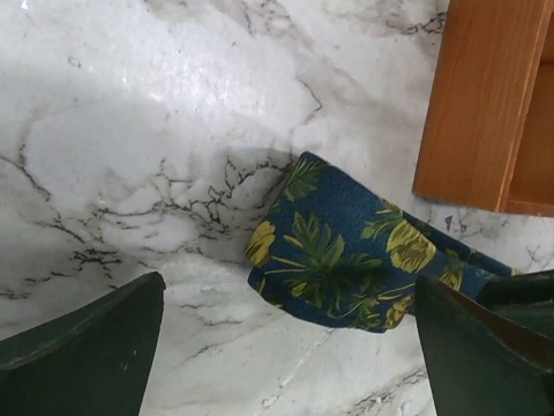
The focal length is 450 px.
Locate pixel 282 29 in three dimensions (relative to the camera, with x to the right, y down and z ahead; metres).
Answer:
(0.002, -0.067, 0.172)

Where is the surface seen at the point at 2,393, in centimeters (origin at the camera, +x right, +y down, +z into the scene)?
(-4.3, 2.9, 7.3)

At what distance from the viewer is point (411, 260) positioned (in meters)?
0.155

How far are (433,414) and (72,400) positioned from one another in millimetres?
272

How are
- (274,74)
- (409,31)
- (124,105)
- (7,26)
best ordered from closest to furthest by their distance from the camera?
(7,26), (124,105), (274,74), (409,31)

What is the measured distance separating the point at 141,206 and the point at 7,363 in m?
0.081

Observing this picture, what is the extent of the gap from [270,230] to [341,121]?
0.070 m

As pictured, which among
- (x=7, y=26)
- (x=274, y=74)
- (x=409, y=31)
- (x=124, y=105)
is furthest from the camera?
(x=409, y=31)

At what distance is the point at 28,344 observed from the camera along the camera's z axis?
0.297 ft

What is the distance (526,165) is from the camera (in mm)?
268

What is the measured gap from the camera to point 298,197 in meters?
0.150

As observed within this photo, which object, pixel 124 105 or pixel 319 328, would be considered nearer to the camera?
pixel 124 105

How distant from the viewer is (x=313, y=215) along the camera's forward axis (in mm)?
148

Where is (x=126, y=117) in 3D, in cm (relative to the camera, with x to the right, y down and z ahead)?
(-4.8, -2.9, 14.8)

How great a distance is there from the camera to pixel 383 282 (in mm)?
153

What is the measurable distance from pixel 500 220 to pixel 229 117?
21.0 cm

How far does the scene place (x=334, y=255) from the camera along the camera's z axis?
5.86 inches

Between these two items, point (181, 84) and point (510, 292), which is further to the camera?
point (510, 292)

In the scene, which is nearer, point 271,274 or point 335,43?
point 271,274

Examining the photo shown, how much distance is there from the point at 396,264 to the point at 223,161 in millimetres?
73

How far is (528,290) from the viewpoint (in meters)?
0.174

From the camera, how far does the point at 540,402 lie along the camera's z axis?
0.214 feet
